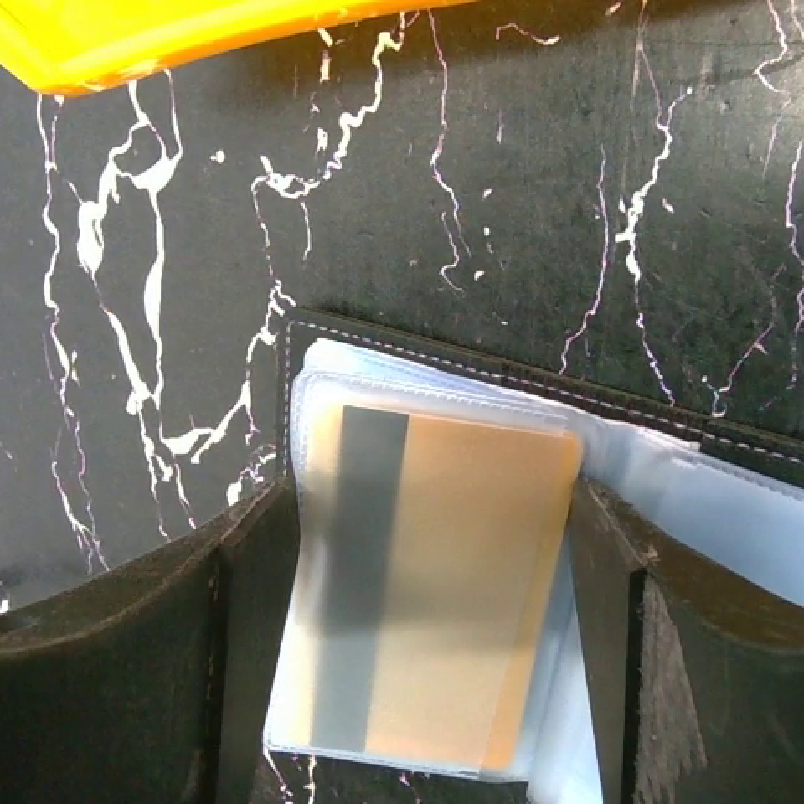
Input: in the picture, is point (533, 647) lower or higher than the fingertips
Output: Lower
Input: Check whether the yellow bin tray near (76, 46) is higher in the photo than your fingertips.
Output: Yes
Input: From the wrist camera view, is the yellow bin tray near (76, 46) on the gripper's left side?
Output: Yes
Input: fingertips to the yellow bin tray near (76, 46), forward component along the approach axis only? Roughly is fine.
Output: Approximately 7 cm
